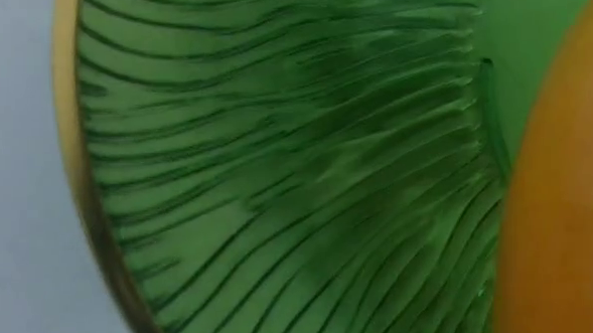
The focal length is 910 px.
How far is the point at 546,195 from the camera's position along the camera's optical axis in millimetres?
91

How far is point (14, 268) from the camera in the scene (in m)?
0.163

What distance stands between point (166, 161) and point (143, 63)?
0.014m

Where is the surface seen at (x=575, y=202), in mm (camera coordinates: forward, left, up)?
(87, -27, -4)

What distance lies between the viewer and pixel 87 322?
0.163m

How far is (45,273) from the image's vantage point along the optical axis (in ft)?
0.537

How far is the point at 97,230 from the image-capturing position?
4.91 inches

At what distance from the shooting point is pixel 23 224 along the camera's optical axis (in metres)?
0.165

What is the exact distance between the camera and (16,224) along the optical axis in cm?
16.4

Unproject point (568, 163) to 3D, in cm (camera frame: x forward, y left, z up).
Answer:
(8.9, -2.7, 0.0)

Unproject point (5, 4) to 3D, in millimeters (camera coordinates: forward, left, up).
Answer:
(170, 51, 29)

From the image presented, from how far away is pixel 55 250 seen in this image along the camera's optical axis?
0.164 metres

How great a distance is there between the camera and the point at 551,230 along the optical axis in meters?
0.089
